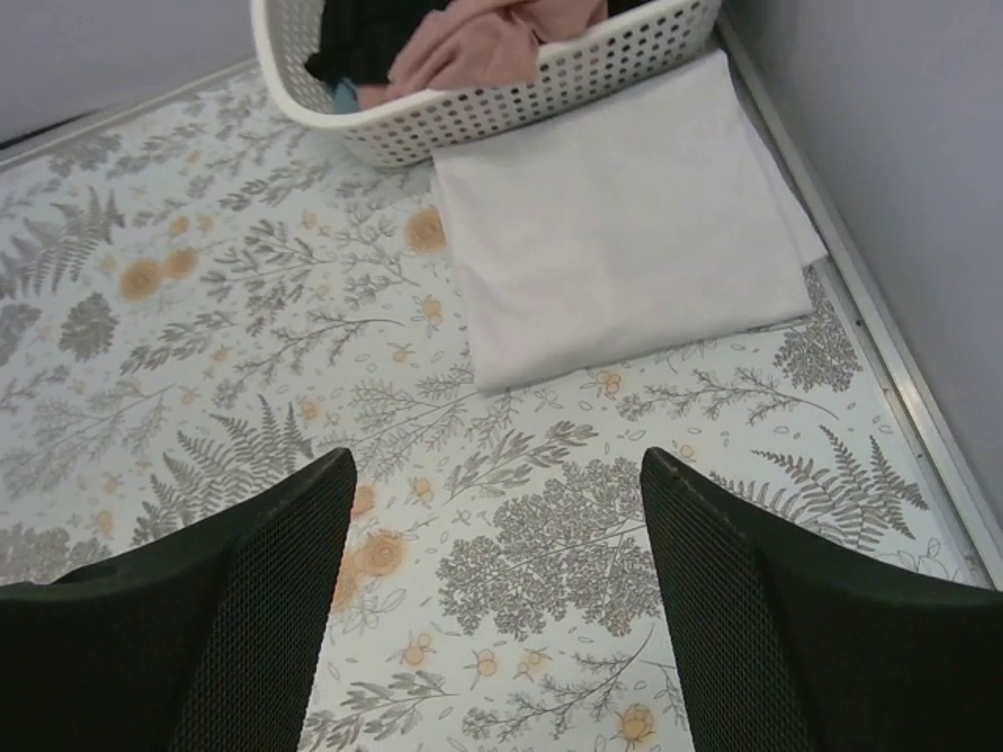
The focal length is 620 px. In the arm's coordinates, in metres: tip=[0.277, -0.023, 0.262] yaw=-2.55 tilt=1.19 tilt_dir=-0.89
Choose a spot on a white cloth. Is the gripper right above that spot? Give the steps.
White cloth: pixel (632, 226)
Where the gripper would land: (591, 532)
Gap right in the image ≈ 0.038 m
Gap up in the image ≈ 0.198 m
Image right, in the arm's axes = (cos(yaw), sin(yaw)) = (cos(-2.55), sin(-2.55)) = (-0.830, -0.558)
Image up, in the arm's axes = (-sin(yaw), cos(yaw)) = (0.558, -0.830)
Move = gap right × image right + gap up × image up = 0.038 × (-0.830, -0.558) + 0.198 × (0.558, -0.830) = (0.079, -0.186) m
New position = tip + move = (0.277, -0.023) + (0.079, -0.186) = (0.356, -0.209) m
Distance to move = √(0.079² + (-0.186)²) = 0.202 m
Lined up (within 0.02 m)? 0.202 ≥ 0.02, so no
